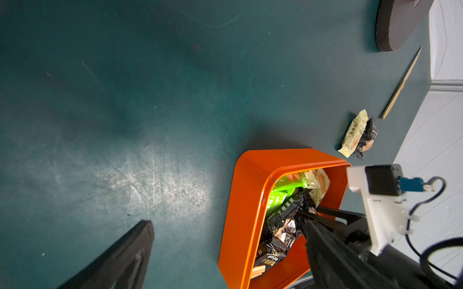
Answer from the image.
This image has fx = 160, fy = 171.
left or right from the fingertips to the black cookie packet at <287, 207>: right
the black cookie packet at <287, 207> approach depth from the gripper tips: 0.094m
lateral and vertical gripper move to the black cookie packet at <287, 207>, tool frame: 0.079m to the right, 0.086m down
